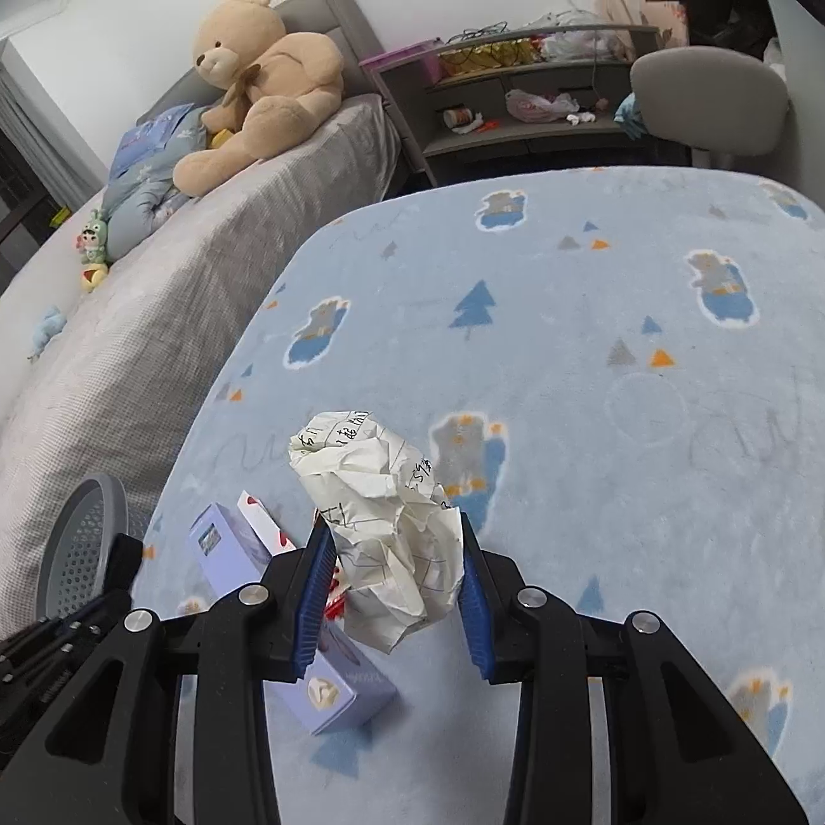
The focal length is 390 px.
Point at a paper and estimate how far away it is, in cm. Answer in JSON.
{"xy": [397, 531], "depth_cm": 10.6}
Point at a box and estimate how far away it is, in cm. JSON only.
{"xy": [341, 692], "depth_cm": 13.2}
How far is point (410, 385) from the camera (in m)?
0.267
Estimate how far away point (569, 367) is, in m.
0.222
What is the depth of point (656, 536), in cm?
15.1
